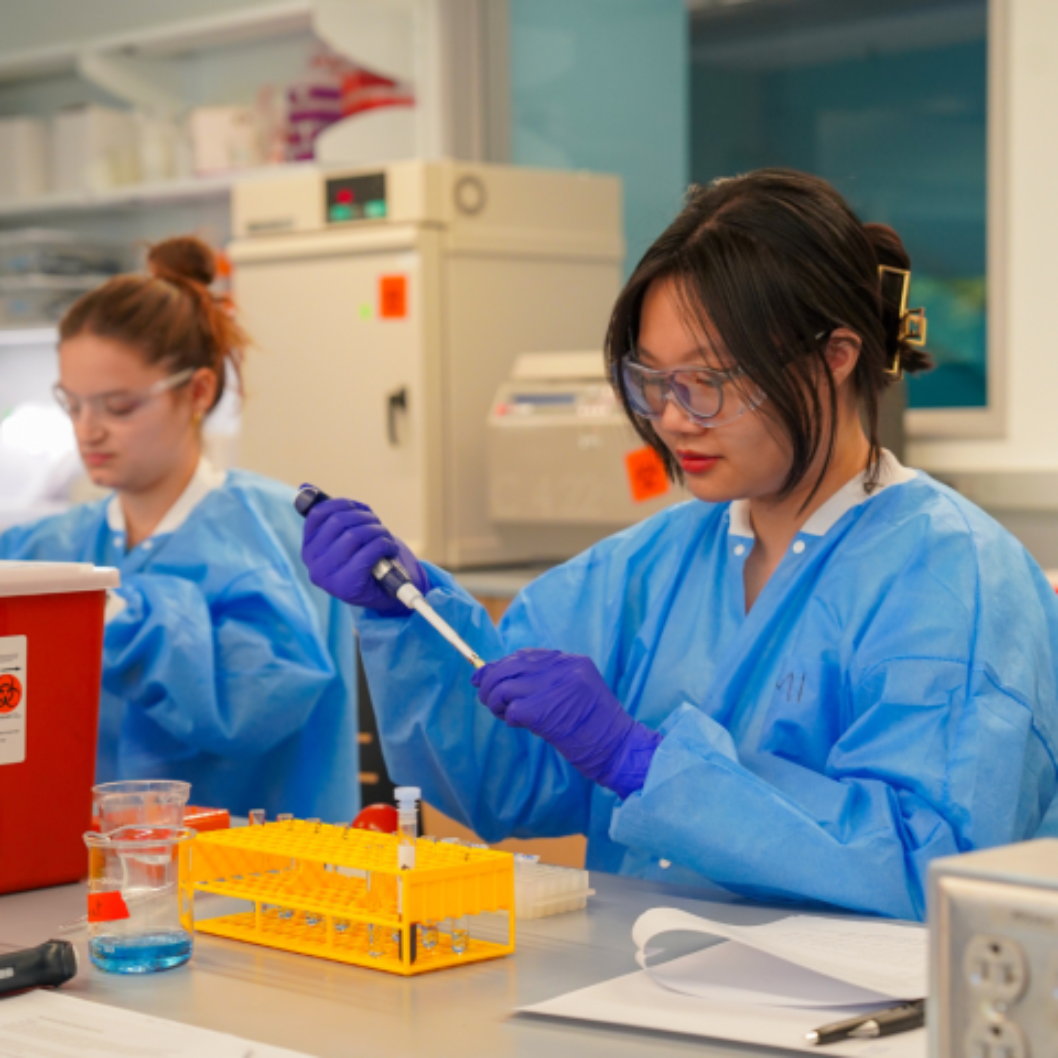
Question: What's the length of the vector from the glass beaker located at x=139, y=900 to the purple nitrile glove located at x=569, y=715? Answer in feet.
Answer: Best guess: 1.1 ft.

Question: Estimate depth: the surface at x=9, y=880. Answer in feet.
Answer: Roughly 5.6 ft from the viewpoint.

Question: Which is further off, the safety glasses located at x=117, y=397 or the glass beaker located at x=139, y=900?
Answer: My answer is the safety glasses.

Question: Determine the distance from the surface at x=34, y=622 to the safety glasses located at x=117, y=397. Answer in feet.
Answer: Best guess: 2.5 ft.

